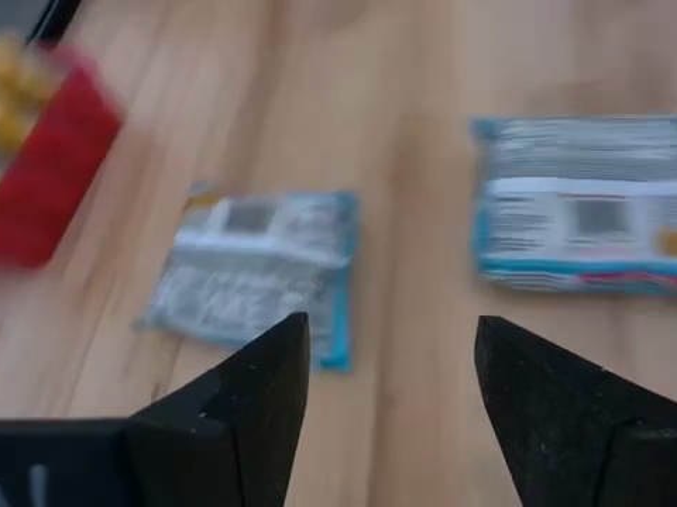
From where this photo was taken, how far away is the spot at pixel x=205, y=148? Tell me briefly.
Roughly 15.3 inches from the viewpoint.
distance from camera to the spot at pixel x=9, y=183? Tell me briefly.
Estimated at 13.0 inches.
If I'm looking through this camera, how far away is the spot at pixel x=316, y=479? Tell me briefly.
About 10.0 inches from the camera.
